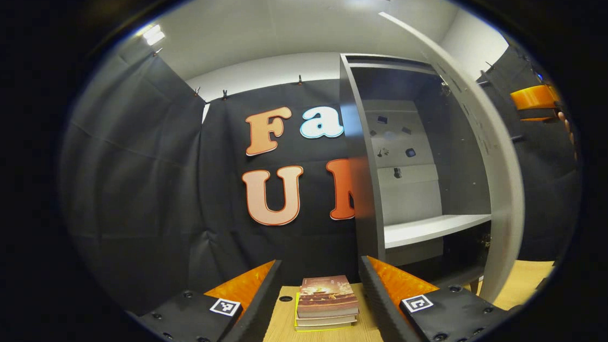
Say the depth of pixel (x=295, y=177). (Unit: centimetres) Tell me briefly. Maybe 78.7 cm.
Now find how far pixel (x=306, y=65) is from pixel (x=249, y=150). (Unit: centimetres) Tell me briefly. Estimated: 157.9 cm.
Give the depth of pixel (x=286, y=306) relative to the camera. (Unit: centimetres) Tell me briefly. About 46.5 cm from the camera.
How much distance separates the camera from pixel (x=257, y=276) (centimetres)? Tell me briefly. That's 10.7 cm.
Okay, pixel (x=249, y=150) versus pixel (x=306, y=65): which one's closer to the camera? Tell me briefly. Going with pixel (x=249, y=150).
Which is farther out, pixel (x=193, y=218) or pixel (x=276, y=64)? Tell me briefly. Farther: pixel (x=276, y=64)
